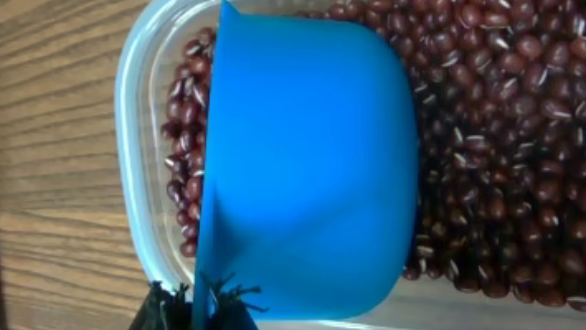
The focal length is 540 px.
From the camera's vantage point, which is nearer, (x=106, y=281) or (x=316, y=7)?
(x=316, y=7)

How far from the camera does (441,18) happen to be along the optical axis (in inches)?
6.18

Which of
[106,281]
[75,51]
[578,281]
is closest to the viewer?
[578,281]

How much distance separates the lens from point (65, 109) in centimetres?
25.6

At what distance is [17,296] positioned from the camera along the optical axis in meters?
0.292

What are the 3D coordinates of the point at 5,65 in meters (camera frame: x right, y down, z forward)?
(-0.153, -0.053, 0.263)

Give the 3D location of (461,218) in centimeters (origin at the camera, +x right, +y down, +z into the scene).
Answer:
(5.0, 1.6, 17.3)

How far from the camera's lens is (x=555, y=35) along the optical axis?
15.0cm

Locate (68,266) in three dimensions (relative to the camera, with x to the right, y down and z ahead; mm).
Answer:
(-119, 55, 275)

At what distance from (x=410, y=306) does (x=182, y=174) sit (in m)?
0.082

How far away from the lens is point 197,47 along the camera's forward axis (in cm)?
16.2

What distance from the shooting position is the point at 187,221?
0.173 metres

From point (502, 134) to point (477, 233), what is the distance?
1.20 inches

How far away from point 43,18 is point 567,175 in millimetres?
232

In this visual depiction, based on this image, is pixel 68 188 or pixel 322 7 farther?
pixel 68 188

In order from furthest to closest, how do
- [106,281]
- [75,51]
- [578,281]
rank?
[106,281] > [75,51] > [578,281]

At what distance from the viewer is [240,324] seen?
0.078m

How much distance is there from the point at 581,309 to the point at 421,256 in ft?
0.140

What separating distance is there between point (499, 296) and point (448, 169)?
0.039 m

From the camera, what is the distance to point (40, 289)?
11.20 inches

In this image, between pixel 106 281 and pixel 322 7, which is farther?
pixel 106 281

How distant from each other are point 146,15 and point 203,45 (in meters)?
0.020

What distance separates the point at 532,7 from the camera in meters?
0.150
